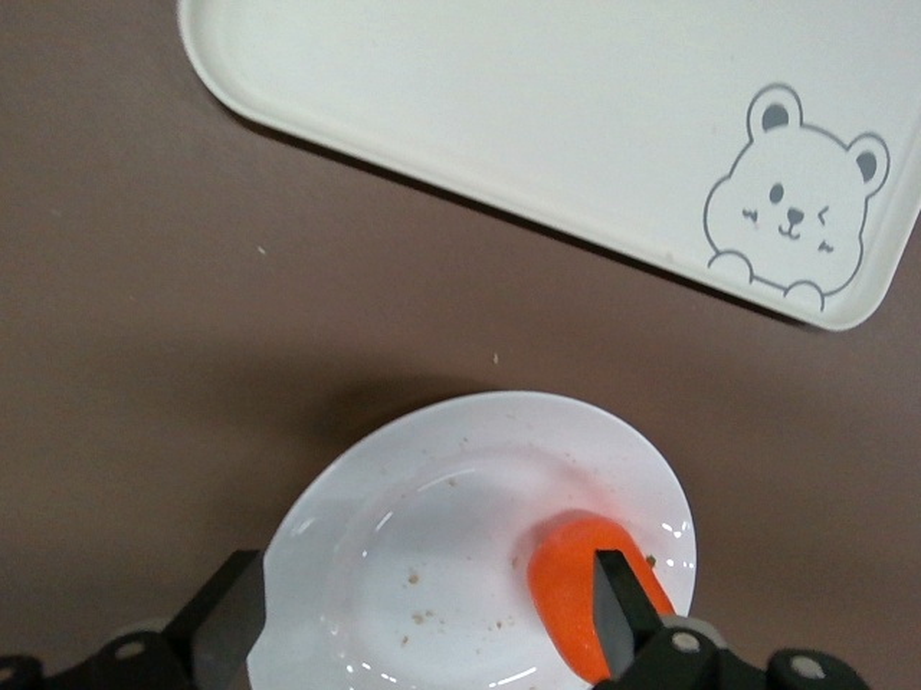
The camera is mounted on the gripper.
**Question:** In the wrist view, how should the gripper be shifted to sit in line with the cream bear-print tray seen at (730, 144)? Use mm.
**Answer:** right: 148 millimetres / up: 158 millimetres

**Question:** How far apart are the fingertips and the white plate seen at (397, 557)? Use mm.
**Answer:** 123 millimetres

**Question:** Please tell me the depth of the cream bear-print tray as seen from the camera. Use mm.
**Answer:** 288 millimetres

